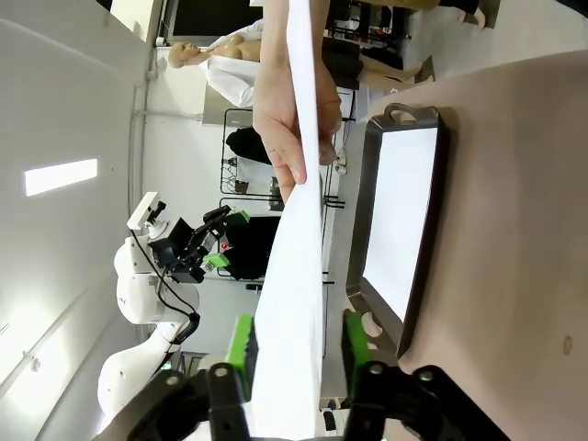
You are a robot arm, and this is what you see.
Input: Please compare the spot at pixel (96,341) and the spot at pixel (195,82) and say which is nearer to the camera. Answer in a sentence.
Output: Measured from the camera, the closer of the spot at pixel (96,341) and the spot at pixel (195,82) is the spot at pixel (96,341).
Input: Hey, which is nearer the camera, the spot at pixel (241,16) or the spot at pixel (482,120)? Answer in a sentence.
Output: Between the spot at pixel (241,16) and the spot at pixel (482,120), the one more in the foreground is the spot at pixel (482,120).
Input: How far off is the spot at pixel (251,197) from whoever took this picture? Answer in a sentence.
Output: From the lens, the spot at pixel (251,197) is about 4.30 meters away.
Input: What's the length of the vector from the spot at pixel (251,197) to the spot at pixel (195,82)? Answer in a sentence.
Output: The straight-line distance between the spot at pixel (251,197) and the spot at pixel (195,82) is 1.75 meters.
